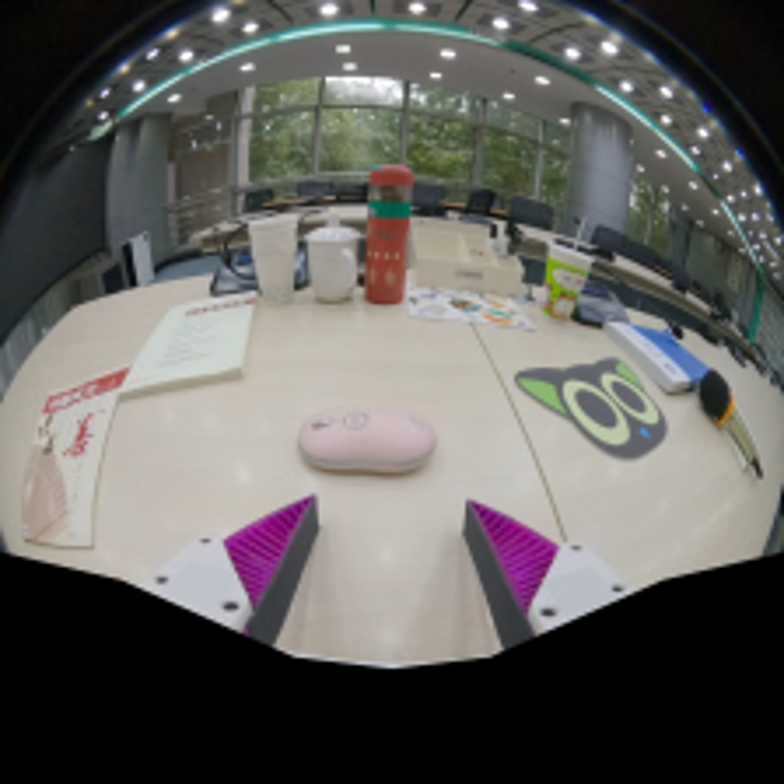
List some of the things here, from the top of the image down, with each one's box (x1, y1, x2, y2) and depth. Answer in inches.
1. red thermos bottle: [364, 164, 413, 304], 14.3 in
2. clear plastic cup: [248, 214, 298, 304], 15.4 in
3. white ceramic mug: [304, 214, 360, 301], 16.0 in
4. beige storage box: [410, 217, 522, 298], 22.2 in
5. clear plastic cup: [542, 242, 592, 322], 16.4 in
6. sticker sheet: [406, 287, 536, 329], 19.4 in
7. white paper notepad: [119, 294, 259, 396], 13.6 in
8. cat-shaped mouse pad: [514, 357, 668, 458], 12.1 in

